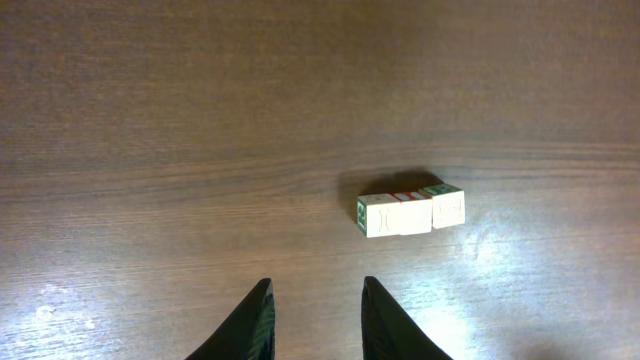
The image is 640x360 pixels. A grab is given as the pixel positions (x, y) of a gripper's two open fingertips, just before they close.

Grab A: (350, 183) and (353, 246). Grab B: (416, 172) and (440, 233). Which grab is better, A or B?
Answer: B

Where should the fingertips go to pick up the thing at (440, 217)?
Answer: [[405, 177], [411, 236]]

